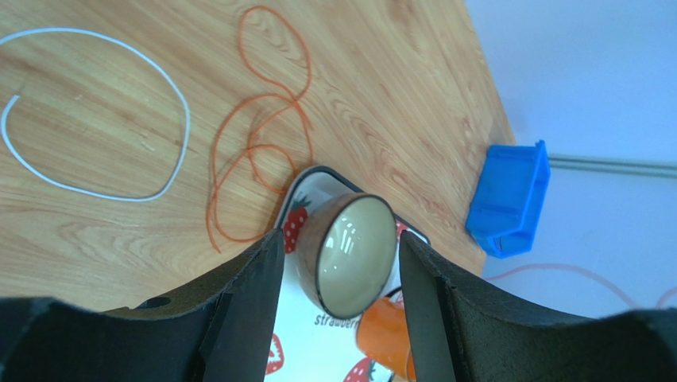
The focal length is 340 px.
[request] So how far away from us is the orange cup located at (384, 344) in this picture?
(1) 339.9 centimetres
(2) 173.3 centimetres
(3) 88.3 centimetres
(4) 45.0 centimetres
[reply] 4
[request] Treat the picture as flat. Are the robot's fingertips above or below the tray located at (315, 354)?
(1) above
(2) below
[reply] 1
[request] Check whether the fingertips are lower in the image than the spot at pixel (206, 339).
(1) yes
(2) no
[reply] 2
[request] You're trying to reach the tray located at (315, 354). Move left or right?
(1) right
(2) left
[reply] 2
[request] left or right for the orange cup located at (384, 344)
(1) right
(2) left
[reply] 1
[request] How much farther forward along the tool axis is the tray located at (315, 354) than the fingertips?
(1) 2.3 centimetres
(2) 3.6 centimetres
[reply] 2
